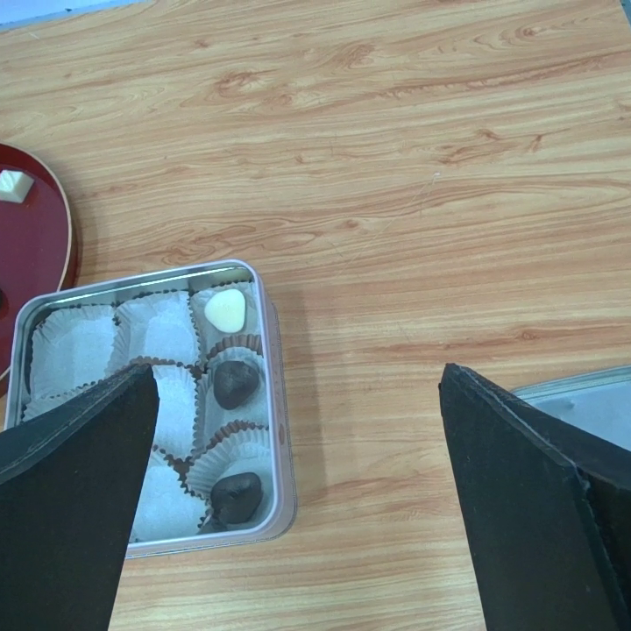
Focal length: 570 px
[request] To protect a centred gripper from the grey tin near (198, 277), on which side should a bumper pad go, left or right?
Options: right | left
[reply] left
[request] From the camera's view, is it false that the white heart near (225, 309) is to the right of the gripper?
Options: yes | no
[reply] yes
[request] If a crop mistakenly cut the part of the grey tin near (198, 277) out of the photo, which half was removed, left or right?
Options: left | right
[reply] left
